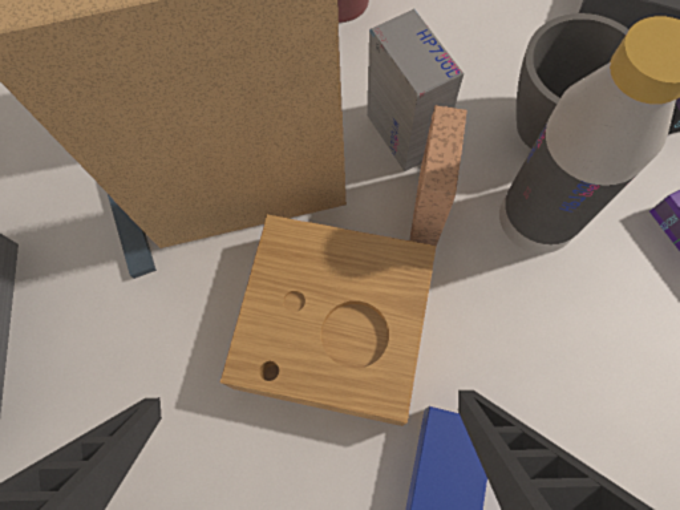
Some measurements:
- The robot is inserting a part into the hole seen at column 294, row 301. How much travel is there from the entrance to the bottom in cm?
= 0.3
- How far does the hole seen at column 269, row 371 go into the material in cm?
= 1.5
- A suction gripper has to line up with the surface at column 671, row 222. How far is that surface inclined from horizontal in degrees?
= 90
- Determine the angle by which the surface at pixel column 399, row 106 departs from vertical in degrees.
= 0
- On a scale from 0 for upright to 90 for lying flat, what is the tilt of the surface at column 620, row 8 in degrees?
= 0
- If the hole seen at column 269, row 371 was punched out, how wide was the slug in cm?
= 1.1
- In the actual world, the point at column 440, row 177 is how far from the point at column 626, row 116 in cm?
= 8.7
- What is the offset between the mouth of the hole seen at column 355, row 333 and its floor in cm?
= 0.7
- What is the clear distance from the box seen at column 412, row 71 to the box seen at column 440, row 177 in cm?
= 0.4
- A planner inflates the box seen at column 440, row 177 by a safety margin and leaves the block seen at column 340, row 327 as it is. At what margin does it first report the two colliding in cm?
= 1.2
